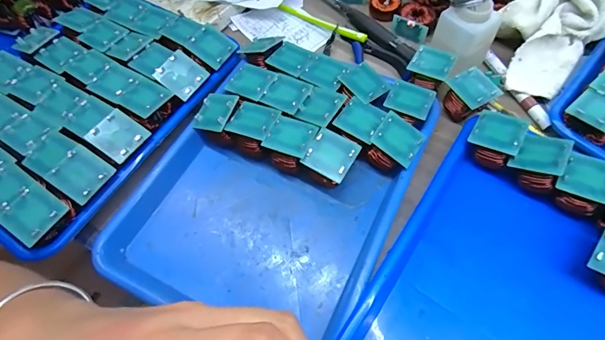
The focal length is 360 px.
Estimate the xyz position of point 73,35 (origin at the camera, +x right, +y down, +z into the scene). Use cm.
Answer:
(-29.7, -17.5, 47.4)

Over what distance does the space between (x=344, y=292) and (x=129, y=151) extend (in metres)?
0.26

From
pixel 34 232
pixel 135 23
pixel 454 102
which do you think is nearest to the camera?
pixel 34 232

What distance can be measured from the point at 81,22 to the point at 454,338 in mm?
571

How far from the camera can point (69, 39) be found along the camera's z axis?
46.7 cm

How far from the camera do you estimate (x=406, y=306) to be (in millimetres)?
325

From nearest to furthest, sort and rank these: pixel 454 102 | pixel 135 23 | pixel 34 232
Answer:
pixel 34 232, pixel 454 102, pixel 135 23

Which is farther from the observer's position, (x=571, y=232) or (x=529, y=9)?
(x=529, y=9)

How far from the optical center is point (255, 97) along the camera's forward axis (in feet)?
1.32

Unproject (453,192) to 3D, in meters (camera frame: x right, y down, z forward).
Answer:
(0.160, 0.024, 0.375)

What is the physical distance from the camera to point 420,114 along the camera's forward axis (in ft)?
1.24

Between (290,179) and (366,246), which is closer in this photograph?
(366,246)

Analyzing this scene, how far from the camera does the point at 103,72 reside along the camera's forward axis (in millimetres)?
430

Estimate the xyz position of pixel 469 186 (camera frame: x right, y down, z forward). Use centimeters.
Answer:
(17.8, 1.8, 37.8)

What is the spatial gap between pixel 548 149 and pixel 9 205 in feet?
1.70

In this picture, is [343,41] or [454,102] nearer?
[454,102]

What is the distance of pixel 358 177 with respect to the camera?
0.40 m

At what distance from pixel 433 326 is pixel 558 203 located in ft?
0.59

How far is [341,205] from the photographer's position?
0.38 m

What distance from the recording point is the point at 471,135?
0.37 metres

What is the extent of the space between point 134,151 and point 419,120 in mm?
304

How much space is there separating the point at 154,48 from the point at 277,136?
20.9 centimetres

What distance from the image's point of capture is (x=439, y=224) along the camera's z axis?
36.5 cm
